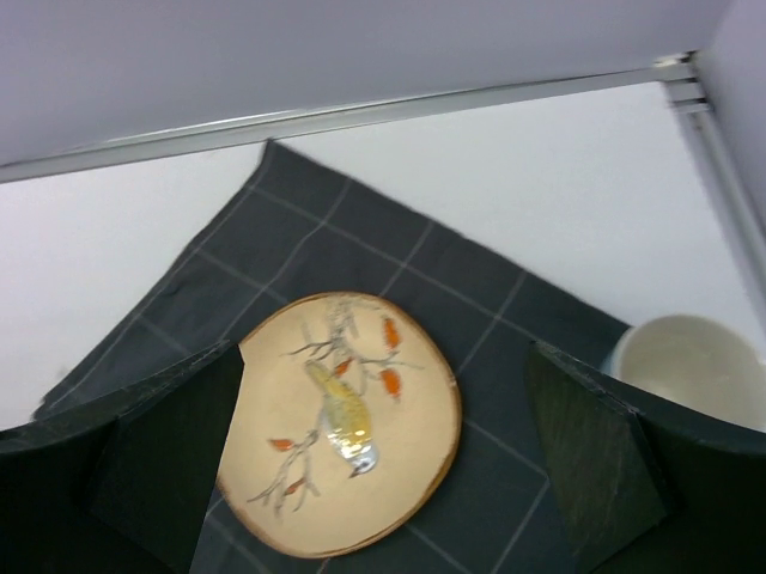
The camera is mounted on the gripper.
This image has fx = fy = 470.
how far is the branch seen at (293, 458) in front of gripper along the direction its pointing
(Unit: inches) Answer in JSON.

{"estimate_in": 2.2}

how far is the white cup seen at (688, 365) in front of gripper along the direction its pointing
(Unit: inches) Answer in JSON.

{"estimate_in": 2.9}

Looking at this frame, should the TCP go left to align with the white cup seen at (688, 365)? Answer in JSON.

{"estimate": false}

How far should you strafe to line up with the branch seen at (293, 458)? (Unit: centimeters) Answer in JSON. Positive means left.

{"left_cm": 6.7}

